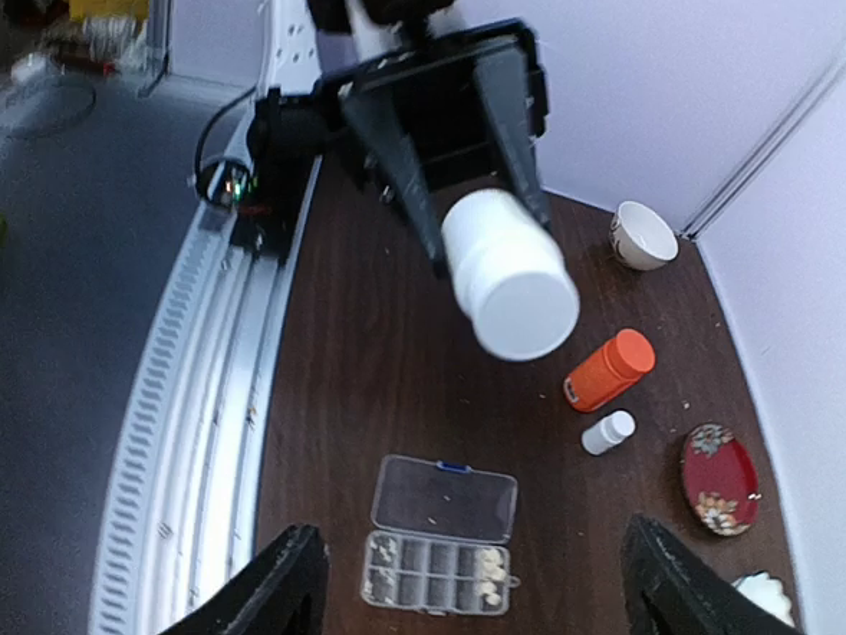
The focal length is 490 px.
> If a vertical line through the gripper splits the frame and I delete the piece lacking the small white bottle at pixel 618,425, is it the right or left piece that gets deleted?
left
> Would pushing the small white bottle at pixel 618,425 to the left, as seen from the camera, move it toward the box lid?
yes
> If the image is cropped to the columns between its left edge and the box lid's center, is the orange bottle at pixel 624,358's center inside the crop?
no
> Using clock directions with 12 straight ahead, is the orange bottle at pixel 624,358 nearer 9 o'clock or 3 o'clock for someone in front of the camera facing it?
9 o'clock
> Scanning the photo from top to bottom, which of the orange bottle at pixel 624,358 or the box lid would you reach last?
the box lid
